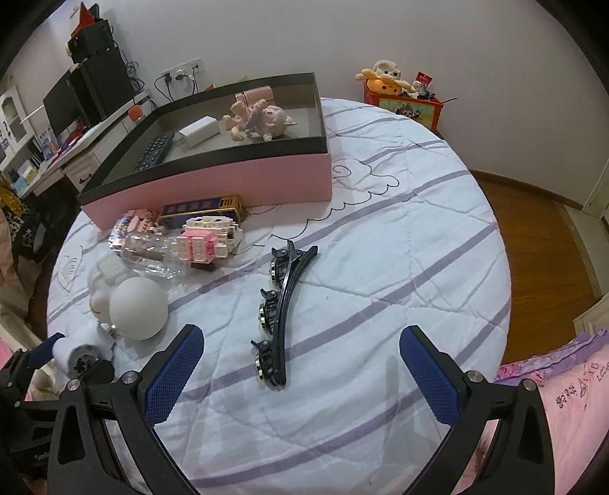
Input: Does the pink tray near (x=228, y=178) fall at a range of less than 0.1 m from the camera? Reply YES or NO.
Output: NO
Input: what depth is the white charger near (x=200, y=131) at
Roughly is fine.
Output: 0.26 m
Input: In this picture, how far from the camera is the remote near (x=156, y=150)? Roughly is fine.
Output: 0.26 m
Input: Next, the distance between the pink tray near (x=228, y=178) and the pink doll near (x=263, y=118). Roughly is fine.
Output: 0.10 m
